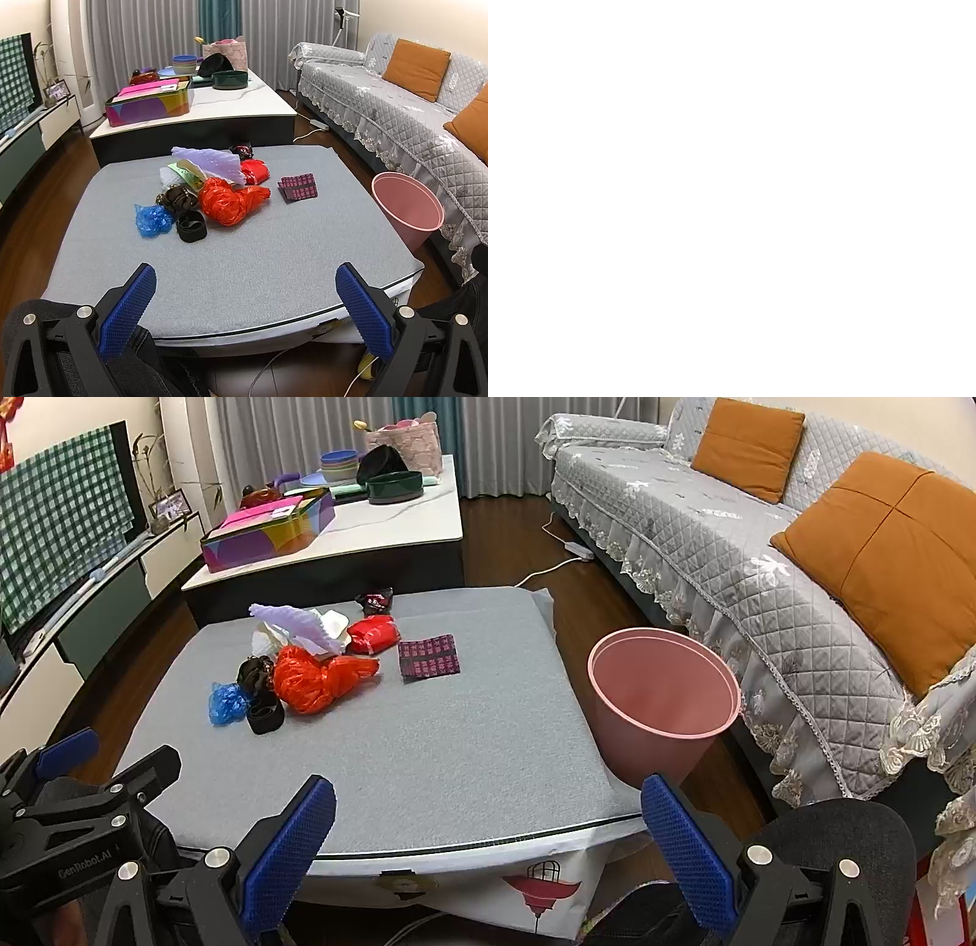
<question>please estimate depth for the grey padded table located at (246, 266)
[centimetres]</question>
<answer>34.1</answer>
<question>Is the red bag located at (256, 172) more in the foreground than the orange plastic bag located at (230, 200)?</question>
<answer>no</answer>
<question>Check which of the blue bag located at (151, 220) and the maroon patterned packet located at (300, 188) is farther from the camera.</question>
<answer>maroon patterned packet</answer>
<question>Need depth of the surface at (348, 359) from the camera. [centimetres]</question>
<answer>43.7</answer>
<question>Quick check: how far is the maroon patterned packet located at (300, 188) from the brown wrapper located at (176, 198), in centimetres?</question>
<answer>24.6</answer>
